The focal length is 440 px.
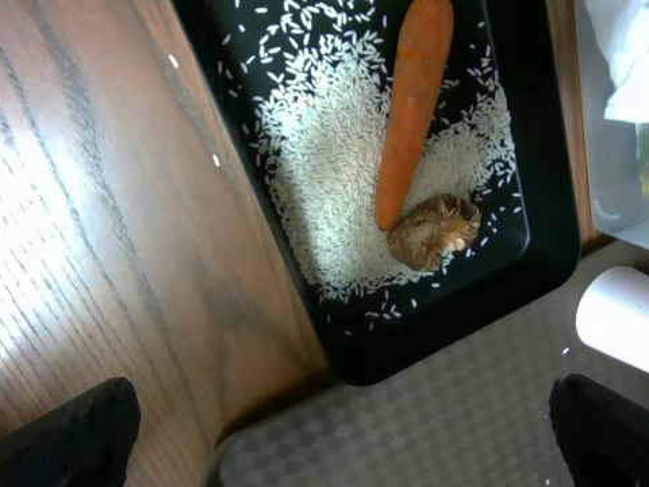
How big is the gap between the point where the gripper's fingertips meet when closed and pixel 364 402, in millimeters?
246

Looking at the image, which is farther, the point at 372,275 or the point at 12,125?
the point at 372,275

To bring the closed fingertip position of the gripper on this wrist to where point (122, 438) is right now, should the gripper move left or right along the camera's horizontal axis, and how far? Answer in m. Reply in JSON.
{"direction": "left", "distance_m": 0.045}

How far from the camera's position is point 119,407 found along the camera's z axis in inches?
3.56

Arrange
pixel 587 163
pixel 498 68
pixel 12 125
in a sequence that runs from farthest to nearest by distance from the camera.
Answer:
pixel 587 163
pixel 498 68
pixel 12 125

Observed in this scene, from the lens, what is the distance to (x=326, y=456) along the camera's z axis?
330 mm

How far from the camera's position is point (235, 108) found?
0.243 m

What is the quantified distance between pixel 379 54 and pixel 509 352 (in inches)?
9.83

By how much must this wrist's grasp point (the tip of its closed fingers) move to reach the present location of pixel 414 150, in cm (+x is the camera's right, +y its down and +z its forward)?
(4.9, -8.8, 16.0)

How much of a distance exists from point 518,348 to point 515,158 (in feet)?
0.512

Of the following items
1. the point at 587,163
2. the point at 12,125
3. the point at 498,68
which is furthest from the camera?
the point at 587,163

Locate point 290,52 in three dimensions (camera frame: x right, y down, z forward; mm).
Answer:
(-19, -105, 241)

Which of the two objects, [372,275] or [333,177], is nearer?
[333,177]

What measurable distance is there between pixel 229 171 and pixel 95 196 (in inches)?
2.83

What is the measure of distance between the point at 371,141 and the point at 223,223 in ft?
0.334

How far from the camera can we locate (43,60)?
218 mm

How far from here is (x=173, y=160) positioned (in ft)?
0.807

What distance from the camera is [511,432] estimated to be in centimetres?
37.7

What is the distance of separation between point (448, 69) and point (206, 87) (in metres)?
0.145

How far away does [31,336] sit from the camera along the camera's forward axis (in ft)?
0.832

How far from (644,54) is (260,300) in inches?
11.52

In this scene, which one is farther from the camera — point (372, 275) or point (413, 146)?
point (372, 275)

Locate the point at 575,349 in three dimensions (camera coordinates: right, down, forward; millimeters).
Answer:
(219, 93, 370)

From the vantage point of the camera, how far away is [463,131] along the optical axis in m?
0.282

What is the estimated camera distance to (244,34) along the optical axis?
0.233 metres

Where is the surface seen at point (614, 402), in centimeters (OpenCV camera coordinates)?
(5.2, 2.8, 7.5)

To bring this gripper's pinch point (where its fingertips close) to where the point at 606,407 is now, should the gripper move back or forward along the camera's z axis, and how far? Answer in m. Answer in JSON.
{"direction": "back", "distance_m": 0.019}
